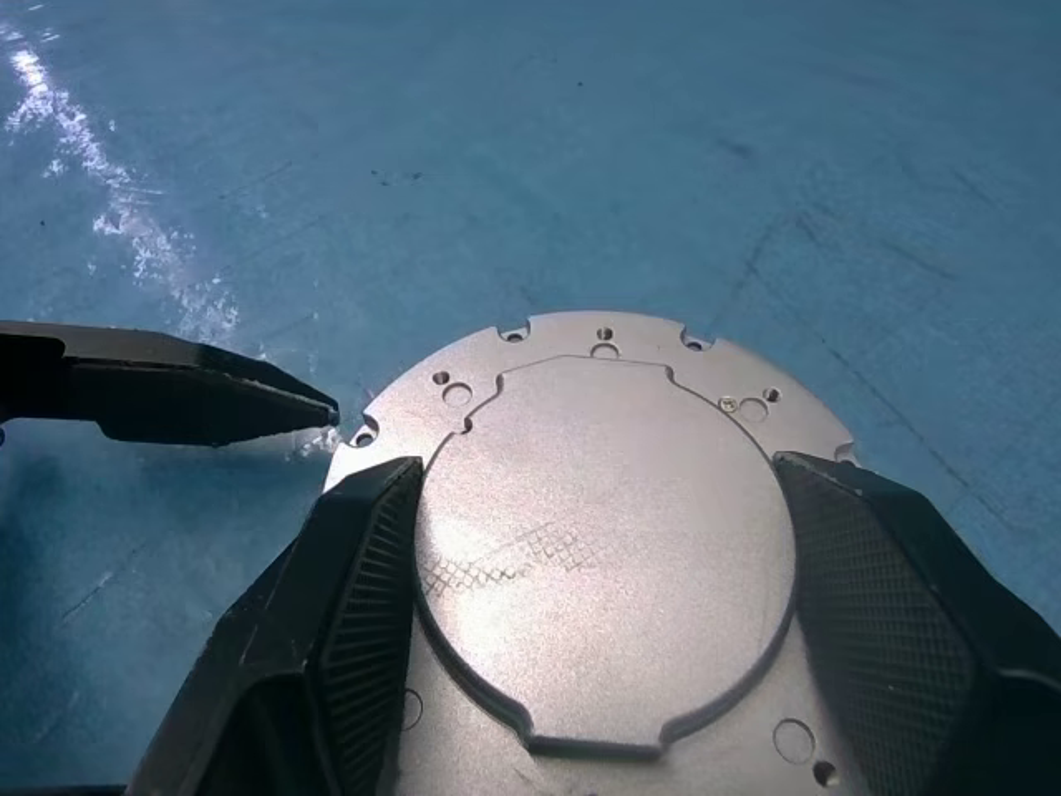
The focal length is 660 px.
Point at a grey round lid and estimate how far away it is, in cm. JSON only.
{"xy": [605, 554], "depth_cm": 9.5}
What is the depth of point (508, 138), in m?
0.23
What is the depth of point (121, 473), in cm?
15.9
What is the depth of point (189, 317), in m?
0.19
